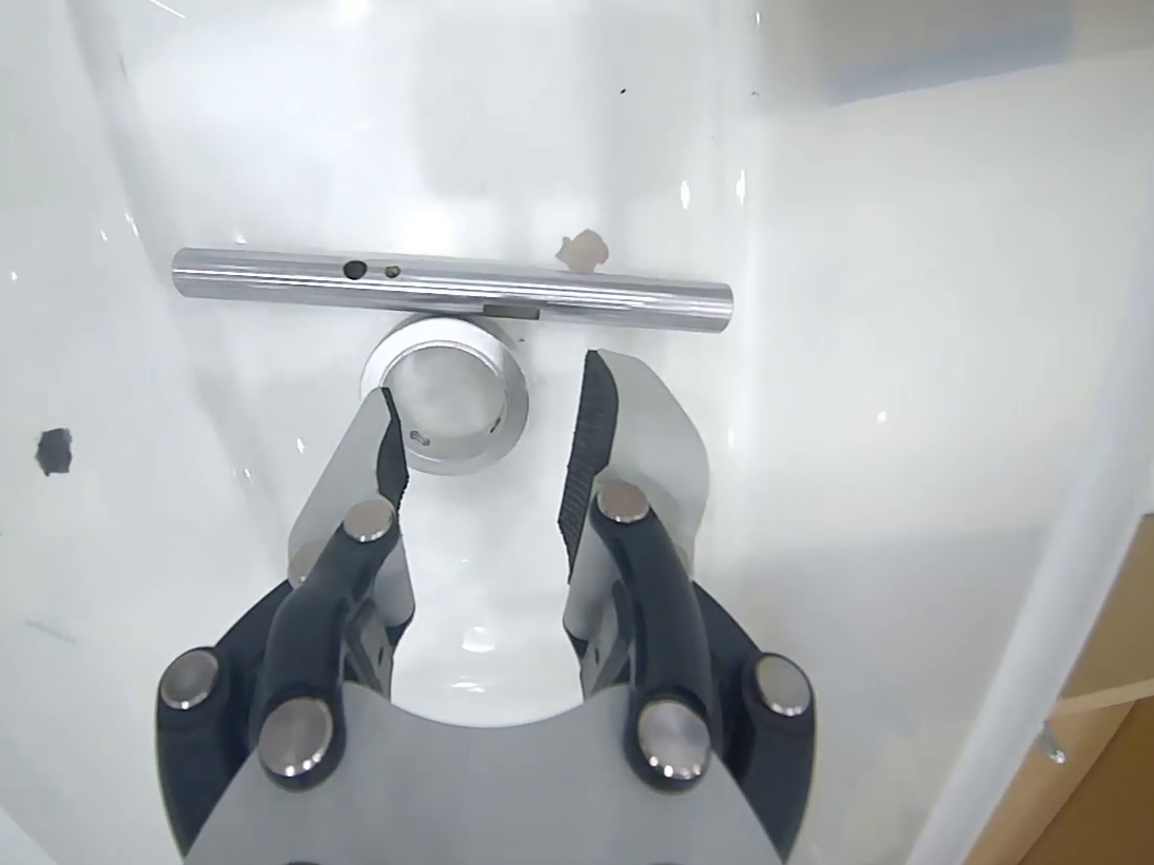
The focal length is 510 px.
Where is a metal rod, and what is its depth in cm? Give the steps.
Location: (450, 292)
Endpoints: (170, 269), (732, 304)
Apparent size = √((732 - 170)² + (304 - 269)²) = 563 px
Actual size ≈ 16.5 cm
Depth = focal length · actual size / apparent size = 510 · 16.5 / 563 = 14.9 cm
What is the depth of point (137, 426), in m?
0.173
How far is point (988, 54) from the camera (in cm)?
13.1
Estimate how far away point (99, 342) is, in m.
0.162
